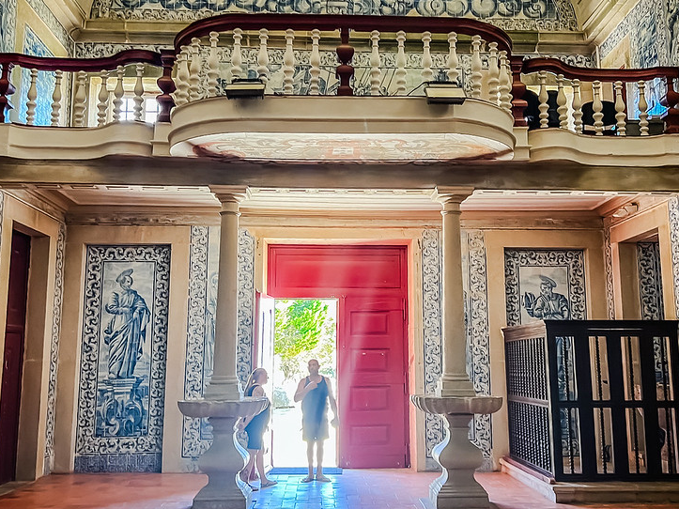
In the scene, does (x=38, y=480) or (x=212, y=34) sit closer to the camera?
(x=212, y=34)

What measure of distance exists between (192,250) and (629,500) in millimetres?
6074

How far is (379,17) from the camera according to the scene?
254 inches

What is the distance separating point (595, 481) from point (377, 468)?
3.19 m

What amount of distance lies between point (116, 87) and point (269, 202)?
255 cm

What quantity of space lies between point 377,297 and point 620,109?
4.19 m

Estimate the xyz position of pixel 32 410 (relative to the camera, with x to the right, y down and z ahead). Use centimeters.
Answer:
(-382, 195, 816)

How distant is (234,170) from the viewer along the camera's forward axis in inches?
278

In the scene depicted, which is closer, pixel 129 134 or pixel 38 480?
pixel 129 134

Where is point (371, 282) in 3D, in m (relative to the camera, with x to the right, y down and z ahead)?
(0.47, 0.41, 9.71)

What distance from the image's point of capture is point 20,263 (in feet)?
26.7

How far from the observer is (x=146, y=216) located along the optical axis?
29.6 ft

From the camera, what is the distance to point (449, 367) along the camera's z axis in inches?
273

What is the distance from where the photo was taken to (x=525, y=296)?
916 cm

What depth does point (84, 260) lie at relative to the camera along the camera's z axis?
8.91 meters

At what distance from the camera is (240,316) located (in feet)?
29.5

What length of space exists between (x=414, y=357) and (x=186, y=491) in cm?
350

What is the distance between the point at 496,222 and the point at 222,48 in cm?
447

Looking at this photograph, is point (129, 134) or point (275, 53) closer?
point (129, 134)

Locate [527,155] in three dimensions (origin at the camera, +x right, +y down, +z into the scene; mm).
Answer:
(1959, -1033, 6849)

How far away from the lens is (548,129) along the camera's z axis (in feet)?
22.6
